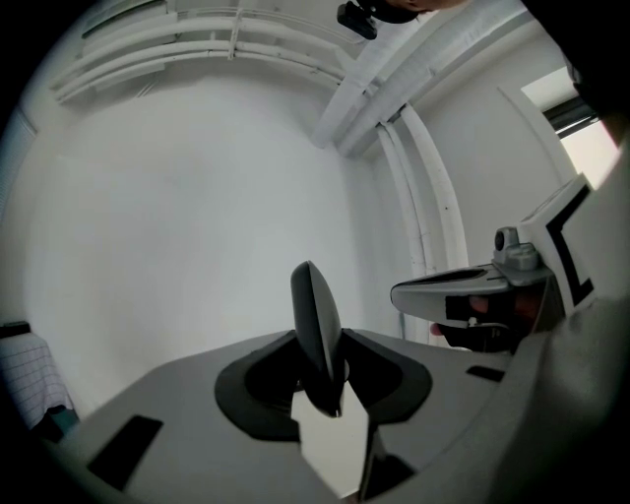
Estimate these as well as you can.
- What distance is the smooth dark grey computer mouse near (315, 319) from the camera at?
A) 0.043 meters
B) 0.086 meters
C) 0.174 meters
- B)
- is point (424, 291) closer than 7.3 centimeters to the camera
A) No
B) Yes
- A)
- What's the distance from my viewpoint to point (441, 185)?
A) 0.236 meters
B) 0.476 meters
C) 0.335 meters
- B)
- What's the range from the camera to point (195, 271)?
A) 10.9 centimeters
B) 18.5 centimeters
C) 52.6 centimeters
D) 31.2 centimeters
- C)
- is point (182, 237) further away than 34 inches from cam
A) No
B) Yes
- A)
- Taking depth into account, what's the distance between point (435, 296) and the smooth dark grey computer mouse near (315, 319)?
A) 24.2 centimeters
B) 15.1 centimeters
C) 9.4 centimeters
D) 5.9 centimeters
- C)
